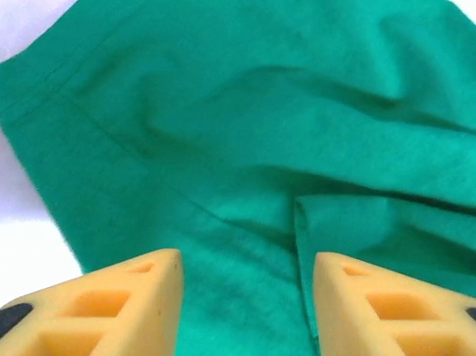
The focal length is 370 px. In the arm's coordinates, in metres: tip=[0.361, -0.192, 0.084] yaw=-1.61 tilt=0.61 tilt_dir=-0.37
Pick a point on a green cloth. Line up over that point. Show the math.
Green cloth: at (253, 103)
Going straight down, the gripper lands at: (216, 234)
Offset right in the image ~ 0.014 m
Offset up in the image ~ 0.054 m
Image right, in the arm's axes = (cos(yaw), sin(yaw)) = (cos(-1.61), sin(-1.61)) = (-0.039, -0.999)
Image up, in the arm's axes = (-sin(yaw), cos(yaw)) = (0.999, -0.039)
Move = offset right * image right + offset up * image up = 0.014 * (-0.039, -0.999) + 0.054 * (0.999, -0.039) = (0.053, -0.016) m
Goal = tip + move = (0.361, -0.192) + (0.053, -0.016) = (0.414, -0.208) m
Distance to move = sqrt(0.053**2 + (-0.016)**2) = 0.055 m
Lined up to begin with (within 0.02 m)? 0.055 >= 0.02, so no
